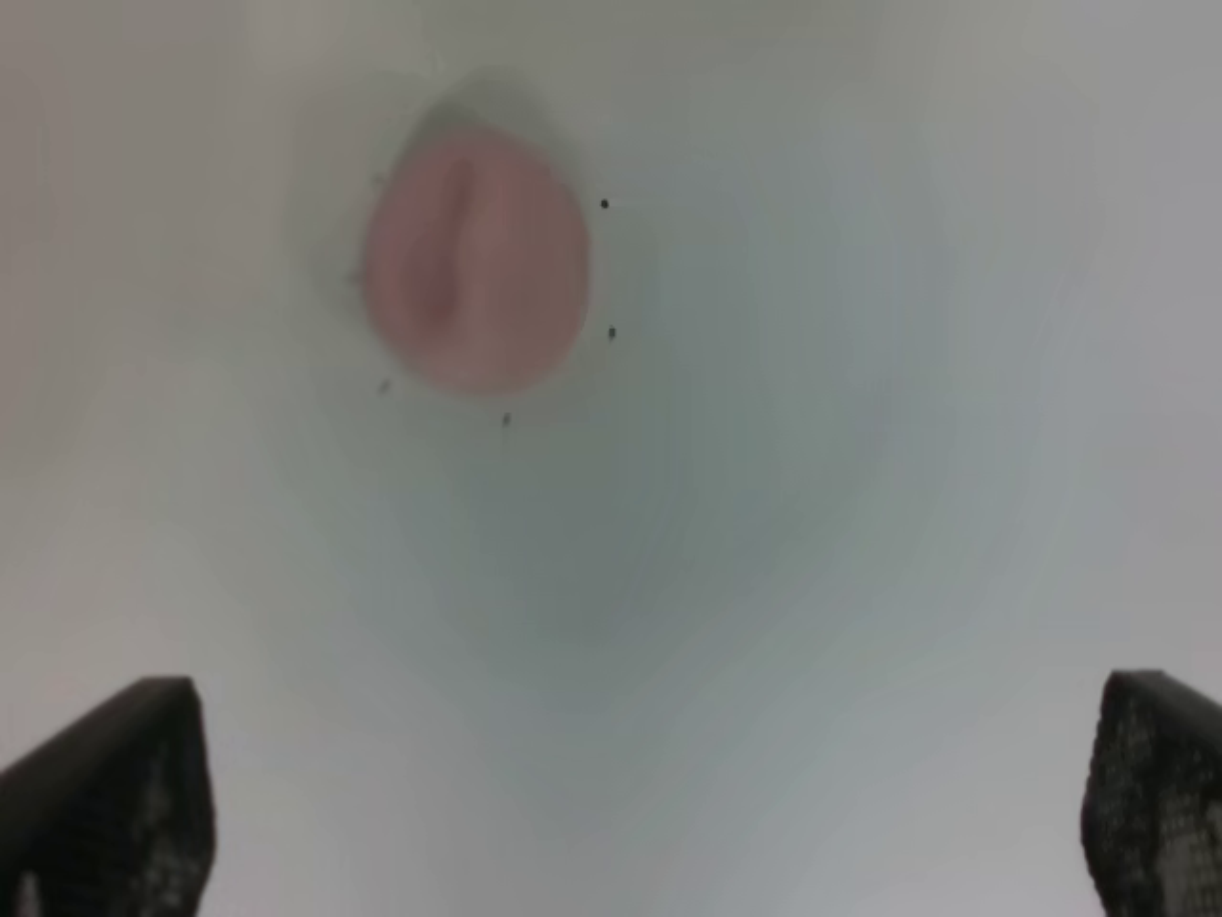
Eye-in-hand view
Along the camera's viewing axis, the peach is 32.1 cm out.
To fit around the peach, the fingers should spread 6.7 cm.
